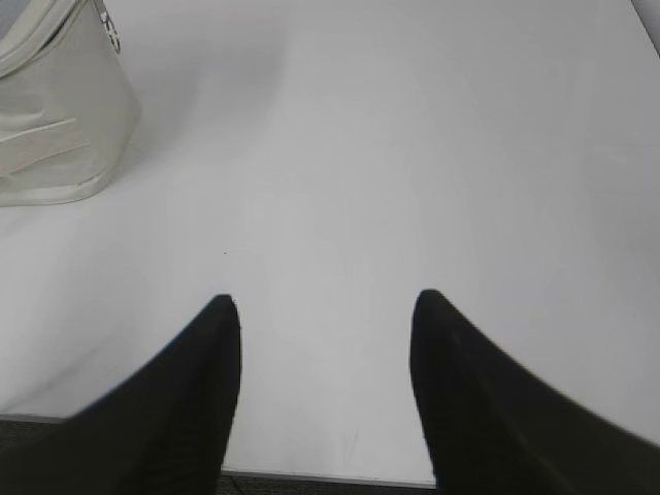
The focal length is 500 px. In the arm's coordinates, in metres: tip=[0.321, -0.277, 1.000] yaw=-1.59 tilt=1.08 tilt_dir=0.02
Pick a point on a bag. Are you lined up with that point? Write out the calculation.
Bag: pixel (57, 113)
Where the gripper would land if it went straight down: (348, 491)
Offset right in the image ≈ -0.186 m
Offset up in the image ≈ 0.220 m
Image right, in the arm's axes = (cos(yaw), sin(yaw)) = (cos(-1.59), sin(-1.59)) = (-0.019, -1.000)
Image up, in the arm's axes = (-sin(yaw), cos(yaw)) = (1.000, -0.019)
Move = offset right * image right + offset up * image up = -0.186 * (-0.019, -1.000) + 0.220 * (1.000, -0.019) = (0.224, 0.182) m
New position = tip + move = (0.321, -0.277) + (0.224, 0.182) = (0.545, -0.095) m
Distance to move = sqrt(0.224^2 + 0.182^2) = 0.289 m
Lined up (within 0.02 m)? 0.289 >= 0.02, so no
